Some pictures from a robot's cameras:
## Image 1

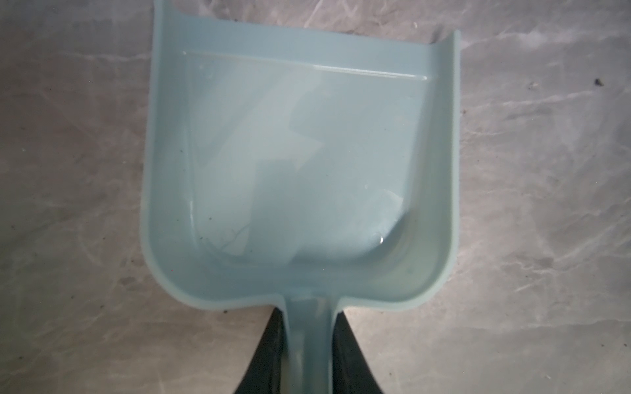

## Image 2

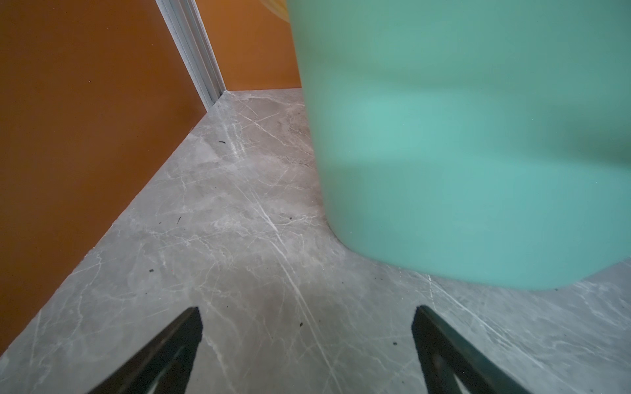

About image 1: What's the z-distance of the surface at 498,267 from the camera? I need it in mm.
The depth is 122 mm.

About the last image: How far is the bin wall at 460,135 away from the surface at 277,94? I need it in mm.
366 mm

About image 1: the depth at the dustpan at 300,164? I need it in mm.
Estimated at 105 mm.

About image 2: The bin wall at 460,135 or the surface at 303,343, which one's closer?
The bin wall at 460,135, I think.

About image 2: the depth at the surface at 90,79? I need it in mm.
It's about 257 mm away.

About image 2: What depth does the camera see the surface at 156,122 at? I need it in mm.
Maybe 342 mm.

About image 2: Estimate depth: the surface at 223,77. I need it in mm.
The depth is 433 mm.

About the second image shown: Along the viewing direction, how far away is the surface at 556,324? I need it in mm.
Depth: 137 mm.

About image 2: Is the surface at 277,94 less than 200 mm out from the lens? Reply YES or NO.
NO

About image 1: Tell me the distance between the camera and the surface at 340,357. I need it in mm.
It's about 71 mm away.

